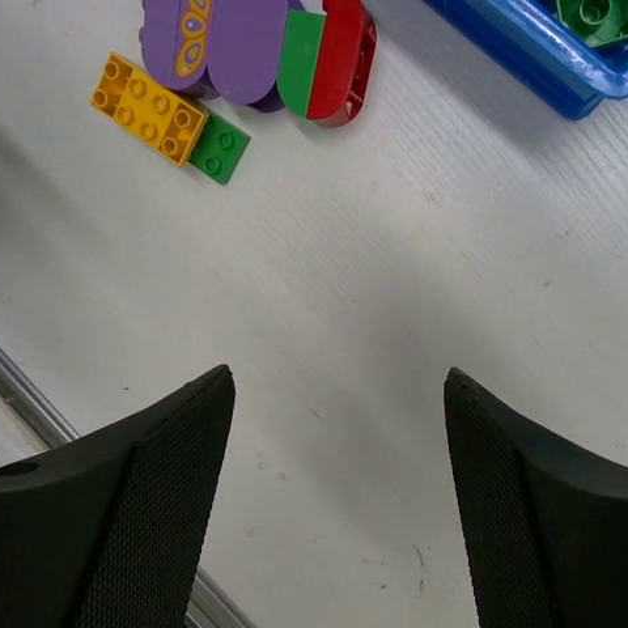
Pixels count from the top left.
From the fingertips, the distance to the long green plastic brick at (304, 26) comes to 18.6 cm.
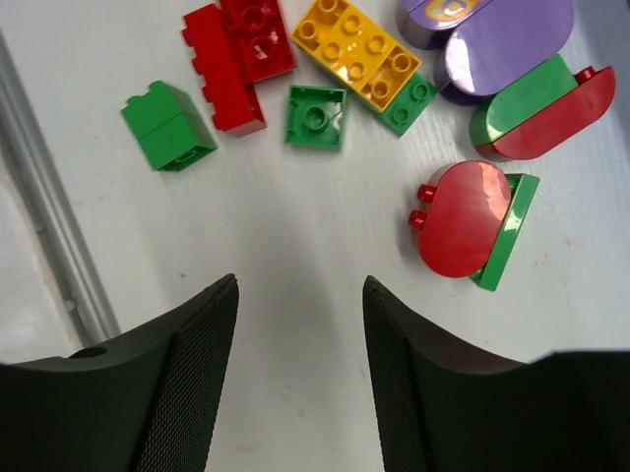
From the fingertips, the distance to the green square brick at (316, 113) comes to 11.1 cm.
